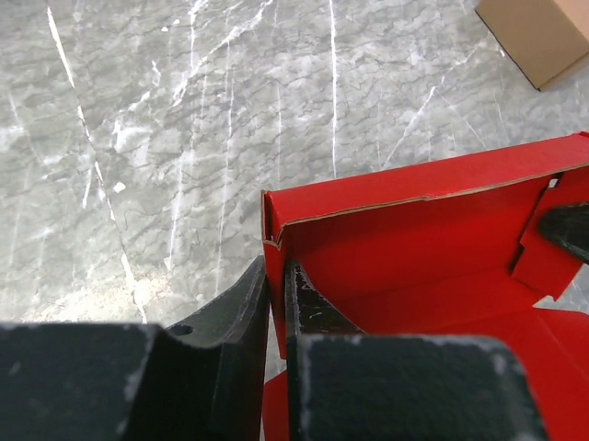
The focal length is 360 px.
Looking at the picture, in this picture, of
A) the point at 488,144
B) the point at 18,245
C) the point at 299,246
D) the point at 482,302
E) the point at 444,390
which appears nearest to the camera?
the point at 444,390

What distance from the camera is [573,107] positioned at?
1.022 feet

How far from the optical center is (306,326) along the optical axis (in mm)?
79

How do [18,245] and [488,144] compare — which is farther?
[488,144]

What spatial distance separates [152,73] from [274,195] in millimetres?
177

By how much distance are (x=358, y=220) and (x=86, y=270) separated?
0.16 metres

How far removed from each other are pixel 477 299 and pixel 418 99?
0.560ft

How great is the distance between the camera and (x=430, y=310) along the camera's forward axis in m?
0.17

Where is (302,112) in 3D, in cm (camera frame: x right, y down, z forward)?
(0.6, -7.9, 25.8)

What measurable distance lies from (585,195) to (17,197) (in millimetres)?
289

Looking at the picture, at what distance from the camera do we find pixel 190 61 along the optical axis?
252 millimetres

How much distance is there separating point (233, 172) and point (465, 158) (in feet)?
0.49

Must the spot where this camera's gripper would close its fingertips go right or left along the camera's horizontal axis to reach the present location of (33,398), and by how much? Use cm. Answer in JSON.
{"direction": "left", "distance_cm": 1.6}

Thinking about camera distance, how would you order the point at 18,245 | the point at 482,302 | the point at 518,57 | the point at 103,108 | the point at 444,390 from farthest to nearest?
the point at 518,57 > the point at 103,108 > the point at 18,245 > the point at 482,302 > the point at 444,390

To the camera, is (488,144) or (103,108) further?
(488,144)

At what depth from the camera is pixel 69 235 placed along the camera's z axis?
209 millimetres

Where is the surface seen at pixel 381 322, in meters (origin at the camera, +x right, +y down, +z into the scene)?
(0.042, 0.048, 0.173)

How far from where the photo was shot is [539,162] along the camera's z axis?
0.12 metres

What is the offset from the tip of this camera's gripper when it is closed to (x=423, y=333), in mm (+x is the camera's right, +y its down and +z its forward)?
(68, 36, 22)

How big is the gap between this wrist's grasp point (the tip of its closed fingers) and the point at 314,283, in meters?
0.03

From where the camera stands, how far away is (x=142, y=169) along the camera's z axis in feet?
0.74

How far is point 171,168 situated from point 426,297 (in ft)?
0.56

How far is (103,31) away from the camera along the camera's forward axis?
0.24 m

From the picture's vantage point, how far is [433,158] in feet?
0.89

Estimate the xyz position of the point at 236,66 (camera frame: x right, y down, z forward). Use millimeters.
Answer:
(-40, -112, 258)

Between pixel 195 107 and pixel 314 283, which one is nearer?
pixel 314 283

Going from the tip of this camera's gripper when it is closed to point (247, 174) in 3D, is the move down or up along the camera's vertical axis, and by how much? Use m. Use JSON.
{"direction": "up", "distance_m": 0.050}
